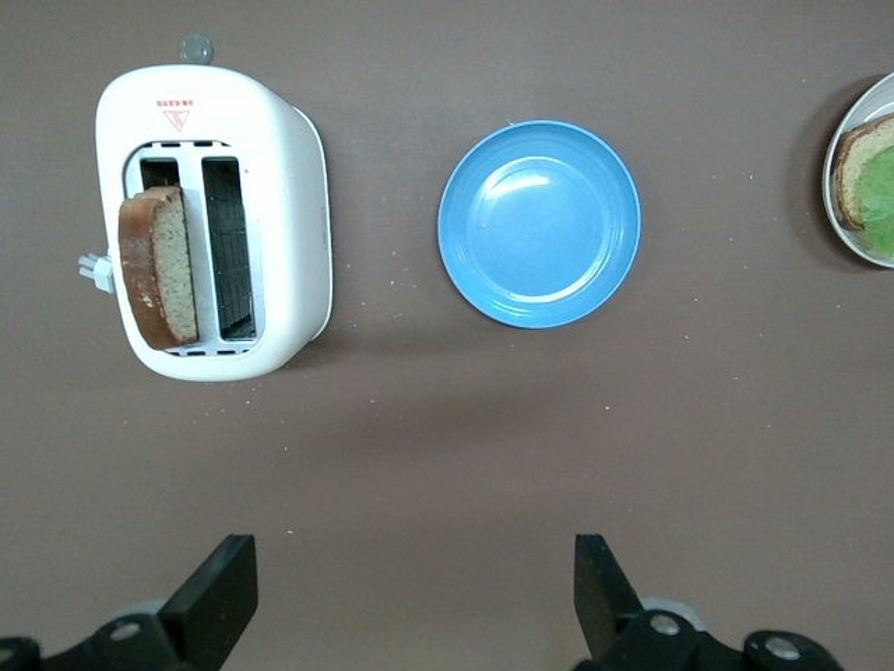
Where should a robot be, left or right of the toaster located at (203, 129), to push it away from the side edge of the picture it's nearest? left
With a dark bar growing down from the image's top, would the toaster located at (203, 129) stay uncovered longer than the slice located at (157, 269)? no
